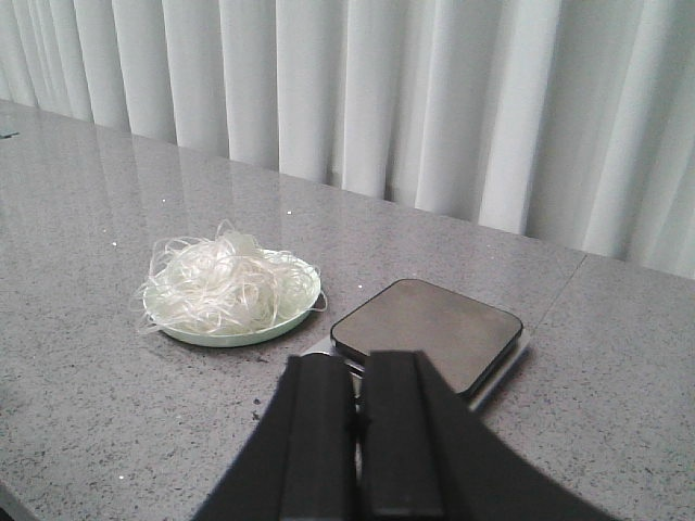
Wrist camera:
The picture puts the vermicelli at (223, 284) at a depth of 50.8 centimetres.
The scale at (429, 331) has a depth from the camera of 48.4 centimetres.
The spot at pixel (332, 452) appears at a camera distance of 7.8 centimetres.
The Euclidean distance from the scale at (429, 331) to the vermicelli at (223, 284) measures 19.8 centimetres.
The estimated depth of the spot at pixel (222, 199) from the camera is 87.0 centimetres.
